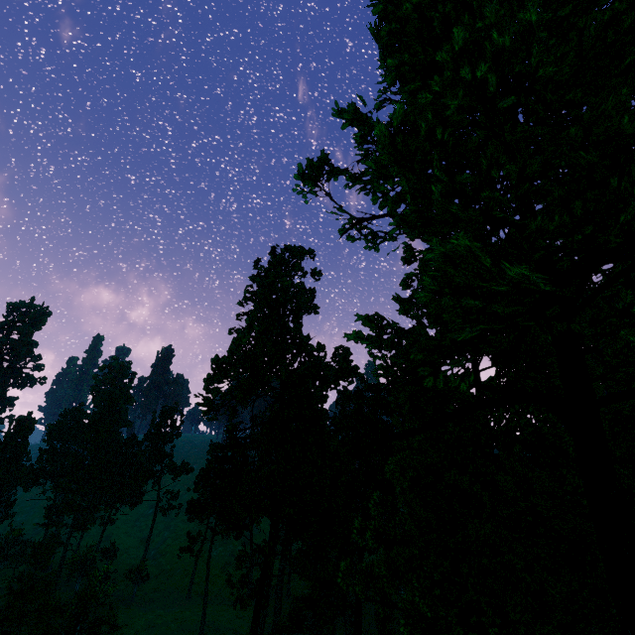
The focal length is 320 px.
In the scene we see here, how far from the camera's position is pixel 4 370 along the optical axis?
7662cm

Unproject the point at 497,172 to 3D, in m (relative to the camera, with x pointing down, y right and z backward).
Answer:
(-2.45, 3.03, -5.35)

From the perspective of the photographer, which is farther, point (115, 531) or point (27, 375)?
point (27, 375)

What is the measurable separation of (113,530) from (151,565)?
19.2 metres

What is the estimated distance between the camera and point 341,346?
131 feet

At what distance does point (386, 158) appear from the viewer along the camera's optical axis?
5609 mm

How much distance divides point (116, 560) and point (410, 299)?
80.4 m

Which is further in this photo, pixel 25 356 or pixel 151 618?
pixel 25 356

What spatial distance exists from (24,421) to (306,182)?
87.1 metres

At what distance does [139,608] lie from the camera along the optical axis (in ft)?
157

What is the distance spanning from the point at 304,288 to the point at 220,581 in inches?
2220

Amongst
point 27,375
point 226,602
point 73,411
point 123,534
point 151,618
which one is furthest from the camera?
point 27,375

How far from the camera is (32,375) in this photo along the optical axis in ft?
260

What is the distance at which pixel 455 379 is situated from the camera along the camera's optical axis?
655cm

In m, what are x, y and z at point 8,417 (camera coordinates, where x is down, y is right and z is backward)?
(23.26, -72.10, -74.06)

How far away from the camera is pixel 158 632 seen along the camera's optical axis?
41.9 m

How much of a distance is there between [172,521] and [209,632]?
44.3 meters

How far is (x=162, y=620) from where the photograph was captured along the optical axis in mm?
44812

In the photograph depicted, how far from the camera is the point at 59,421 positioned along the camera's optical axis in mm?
66438

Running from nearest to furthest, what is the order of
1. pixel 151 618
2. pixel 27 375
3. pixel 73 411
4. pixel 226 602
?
pixel 151 618 < pixel 226 602 < pixel 73 411 < pixel 27 375

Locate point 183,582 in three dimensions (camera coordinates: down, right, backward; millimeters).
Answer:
(47805, -24215, -57188)

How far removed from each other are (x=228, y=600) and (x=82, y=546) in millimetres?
39556

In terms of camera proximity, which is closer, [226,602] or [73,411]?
[226,602]
